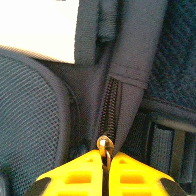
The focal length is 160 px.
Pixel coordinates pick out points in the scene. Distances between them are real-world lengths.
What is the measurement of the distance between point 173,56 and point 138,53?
0.02 m

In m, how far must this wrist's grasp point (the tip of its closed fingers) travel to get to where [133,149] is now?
0.02

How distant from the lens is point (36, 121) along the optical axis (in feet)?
0.33

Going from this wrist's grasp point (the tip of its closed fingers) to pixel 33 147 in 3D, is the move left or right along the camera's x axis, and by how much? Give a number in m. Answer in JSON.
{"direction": "left", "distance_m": 0.046}

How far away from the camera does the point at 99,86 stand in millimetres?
99

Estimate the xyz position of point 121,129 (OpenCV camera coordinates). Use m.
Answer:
(0.013, 0.017, 0.085)

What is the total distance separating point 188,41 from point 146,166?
0.07 meters

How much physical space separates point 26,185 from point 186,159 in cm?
10.2

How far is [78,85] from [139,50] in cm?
4.5

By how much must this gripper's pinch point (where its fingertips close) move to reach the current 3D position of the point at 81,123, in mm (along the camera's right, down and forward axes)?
(-17, -19, 14)

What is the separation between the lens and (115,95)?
8.8 centimetres

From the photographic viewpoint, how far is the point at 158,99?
0.314ft

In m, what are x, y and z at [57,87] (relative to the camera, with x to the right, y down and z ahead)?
(-0.024, -0.006, 0.098)

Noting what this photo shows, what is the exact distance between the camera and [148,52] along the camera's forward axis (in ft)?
0.26

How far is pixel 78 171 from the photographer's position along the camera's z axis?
0.07 m

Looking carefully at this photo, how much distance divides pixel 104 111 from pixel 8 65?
0.07 m

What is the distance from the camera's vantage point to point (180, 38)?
0.286 ft

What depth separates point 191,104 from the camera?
0.294 ft

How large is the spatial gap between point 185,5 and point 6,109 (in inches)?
4.81

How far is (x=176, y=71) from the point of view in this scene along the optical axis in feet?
0.30

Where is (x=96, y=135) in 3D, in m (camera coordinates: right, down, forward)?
(-0.001, 0.022, 0.092)
